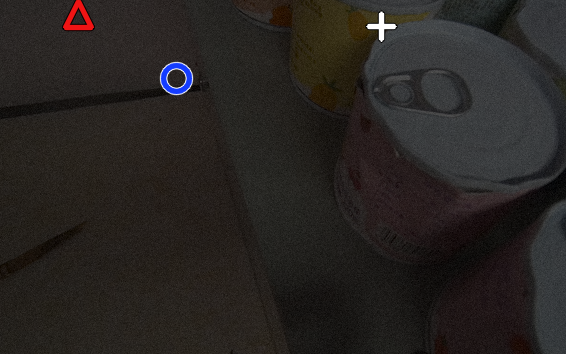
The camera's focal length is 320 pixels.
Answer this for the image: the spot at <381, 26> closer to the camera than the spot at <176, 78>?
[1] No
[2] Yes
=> [2] Yes
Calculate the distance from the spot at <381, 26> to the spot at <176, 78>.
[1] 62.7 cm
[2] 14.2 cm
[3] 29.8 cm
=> [1] 62.7 cm
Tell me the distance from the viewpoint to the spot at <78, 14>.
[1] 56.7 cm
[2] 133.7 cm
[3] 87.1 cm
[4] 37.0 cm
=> [1] 56.7 cm
